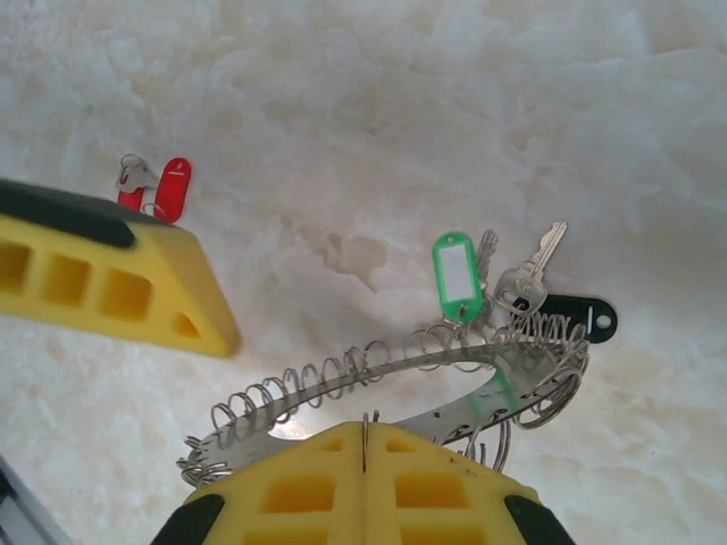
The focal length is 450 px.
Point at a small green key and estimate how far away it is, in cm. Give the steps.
Pixel: (452, 250)
Edges: (449, 233), (465, 322)
Apparent size = √((465 − 449)² + (322 − 233)²) = 90 px
Actual size ≈ 4.9 cm
Depth = focal length × actual size / apparent size = 450 × 4.9 / 90 = 24.5 cm
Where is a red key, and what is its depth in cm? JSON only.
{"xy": [173, 187], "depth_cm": 31.7}
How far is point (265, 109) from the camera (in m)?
0.298
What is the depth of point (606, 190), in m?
0.220
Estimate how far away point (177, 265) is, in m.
0.103
